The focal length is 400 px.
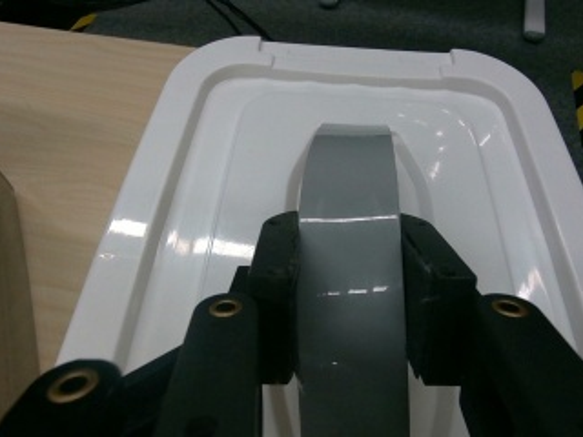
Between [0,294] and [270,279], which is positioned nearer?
[270,279]

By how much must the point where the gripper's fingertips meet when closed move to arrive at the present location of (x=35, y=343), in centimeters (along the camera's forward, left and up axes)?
(10.8, 15.3, -5.9)

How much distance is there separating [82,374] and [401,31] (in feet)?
5.15

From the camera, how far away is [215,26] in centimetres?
145.9

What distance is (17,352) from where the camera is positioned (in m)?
0.22

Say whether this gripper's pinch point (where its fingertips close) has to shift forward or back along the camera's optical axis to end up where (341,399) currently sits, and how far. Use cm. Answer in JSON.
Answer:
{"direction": "back", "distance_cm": 2.4}

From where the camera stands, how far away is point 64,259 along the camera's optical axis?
9.72 inches

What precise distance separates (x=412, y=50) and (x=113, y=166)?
4.303ft

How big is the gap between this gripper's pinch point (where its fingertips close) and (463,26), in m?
1.61

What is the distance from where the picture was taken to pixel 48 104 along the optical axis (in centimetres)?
32.2

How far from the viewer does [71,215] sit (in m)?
0.26

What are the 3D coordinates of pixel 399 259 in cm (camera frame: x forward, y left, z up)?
(9.3, -2.6, -1.0)

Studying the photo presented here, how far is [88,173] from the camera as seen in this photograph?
0.28 meters

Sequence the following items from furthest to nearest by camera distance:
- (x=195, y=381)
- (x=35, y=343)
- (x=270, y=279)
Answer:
(x=35, y=343) > (x=270, y=279) > (x=195, y=381)

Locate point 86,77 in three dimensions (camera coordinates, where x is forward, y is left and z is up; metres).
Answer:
(0.339, 0.172, 0.119)

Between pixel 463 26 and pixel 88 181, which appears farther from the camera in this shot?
pixel 463 26

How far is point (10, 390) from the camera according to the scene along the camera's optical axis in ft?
0.68

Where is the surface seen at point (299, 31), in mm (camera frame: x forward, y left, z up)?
(1421, -31, 673)

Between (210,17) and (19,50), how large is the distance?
1284 mm

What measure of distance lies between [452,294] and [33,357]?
0.23 metres

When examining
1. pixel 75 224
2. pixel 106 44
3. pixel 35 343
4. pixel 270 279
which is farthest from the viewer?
pixel 106 44

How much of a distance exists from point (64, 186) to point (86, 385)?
253mm

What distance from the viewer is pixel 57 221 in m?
0.26

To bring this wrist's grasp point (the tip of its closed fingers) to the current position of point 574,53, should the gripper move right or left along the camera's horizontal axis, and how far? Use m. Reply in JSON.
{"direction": "right", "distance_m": 0.965}

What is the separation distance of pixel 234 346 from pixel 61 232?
0.786 feet

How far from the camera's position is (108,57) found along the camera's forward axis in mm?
352

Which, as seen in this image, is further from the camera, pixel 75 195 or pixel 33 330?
pixel 75 195
